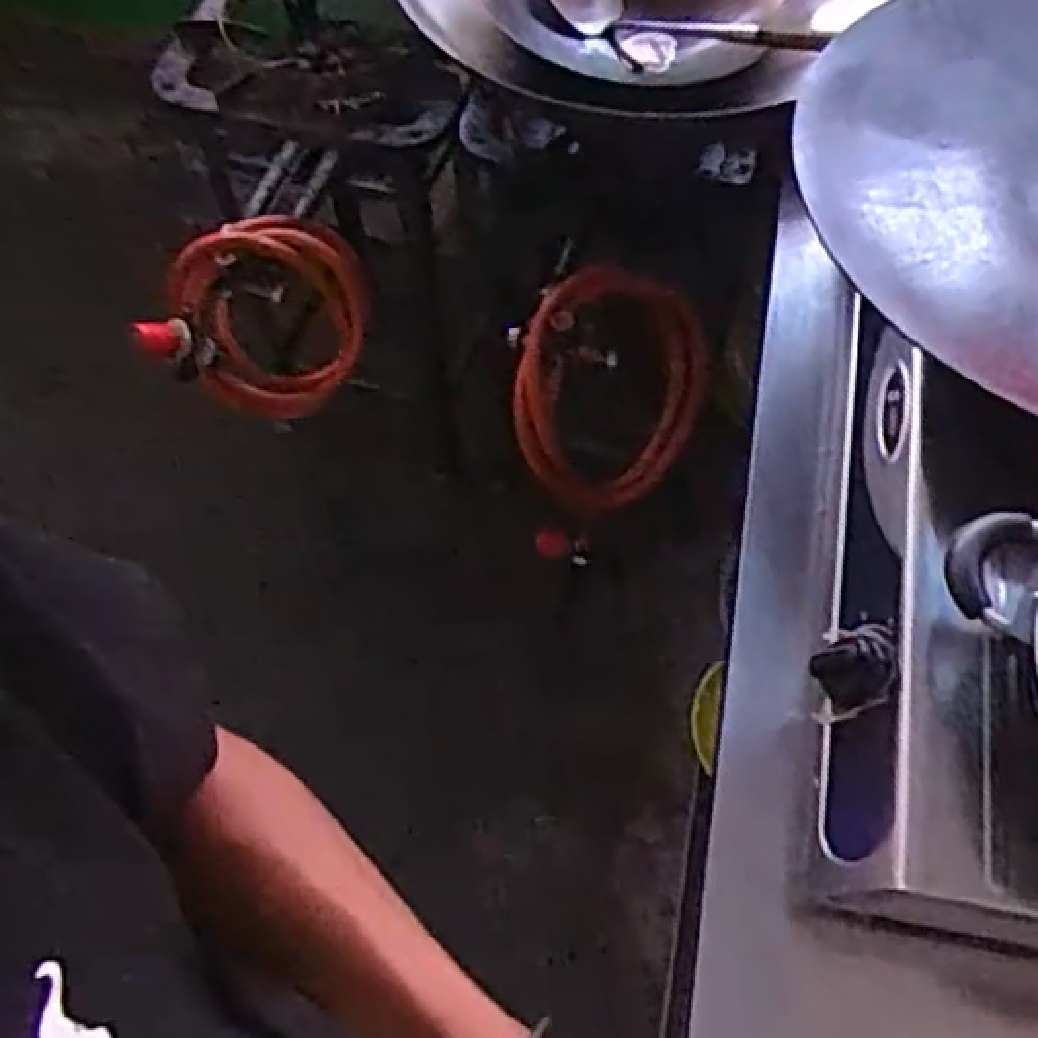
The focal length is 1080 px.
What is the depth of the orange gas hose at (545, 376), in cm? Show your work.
Opposite edges: (610, 265), (610, 513)
Actual size ≈ 29.5 cm
Apparent size = 513 - 265 = 248 px
Depth = focal length × actual size / apparent size = 1080 × 29.5 / 248 = 128.5 cm
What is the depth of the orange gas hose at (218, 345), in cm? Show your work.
Opposite edges: (178, 254), (355, 369)
Actual size ≈ 26.3 cm
Apparent size = √((355 - 178)² + (369 - 254)²) = 211 px
Depth = focal length × actual size / apparent size = 1080 × 26.3 / 211 = 134.6 cm
